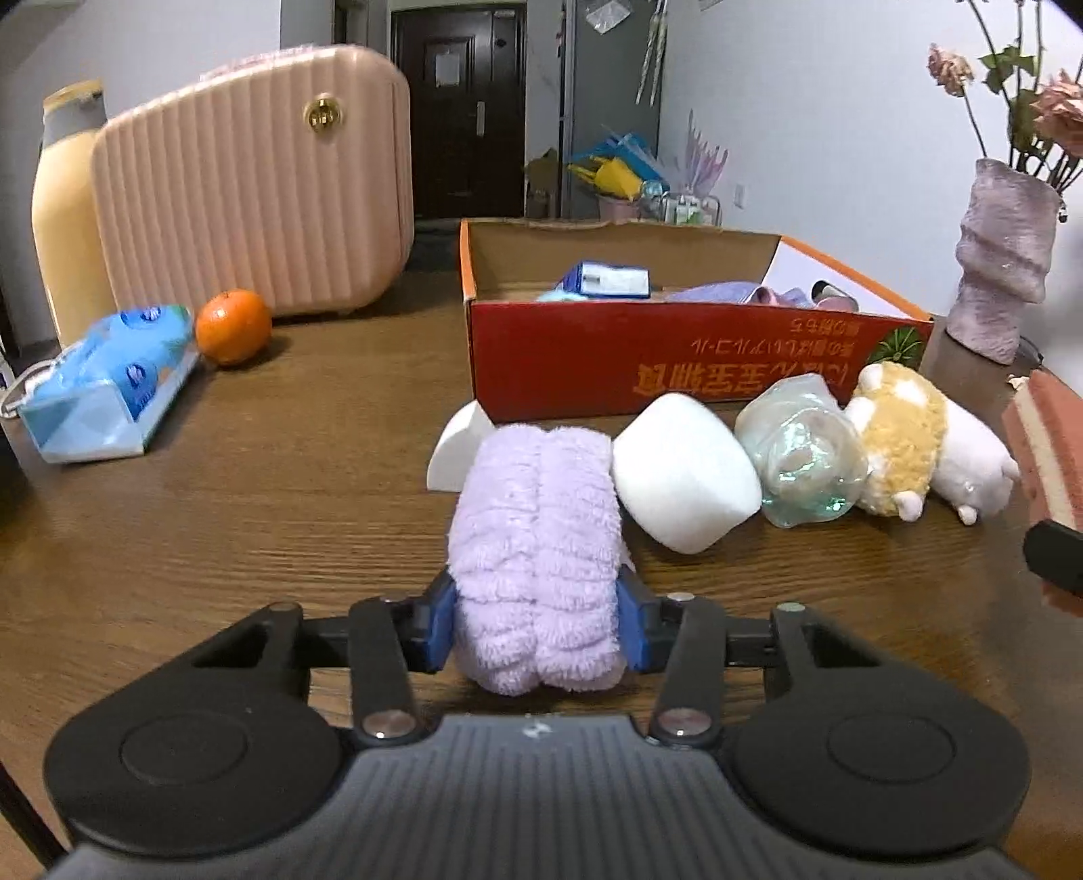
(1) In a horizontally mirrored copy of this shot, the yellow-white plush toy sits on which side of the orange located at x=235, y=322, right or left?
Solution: left
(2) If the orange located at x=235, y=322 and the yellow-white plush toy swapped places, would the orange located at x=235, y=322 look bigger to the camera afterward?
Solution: yes
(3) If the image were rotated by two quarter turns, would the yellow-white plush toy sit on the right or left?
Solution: left
